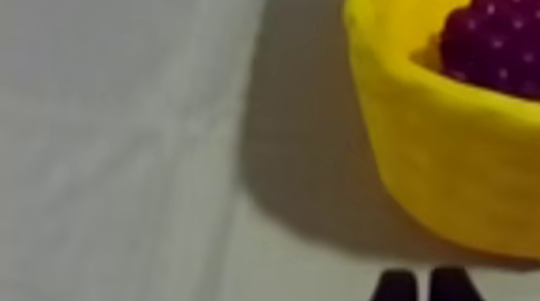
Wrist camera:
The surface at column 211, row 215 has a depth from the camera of 33.1 centimetres.
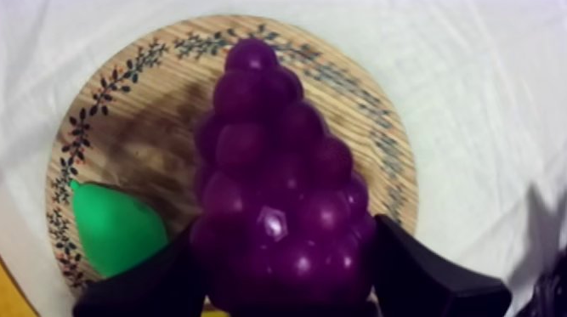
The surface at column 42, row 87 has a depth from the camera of 22.5 centimetres.
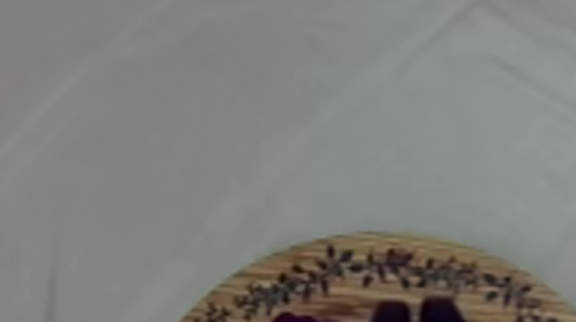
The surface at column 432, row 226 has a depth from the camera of 43.5 centimetres.
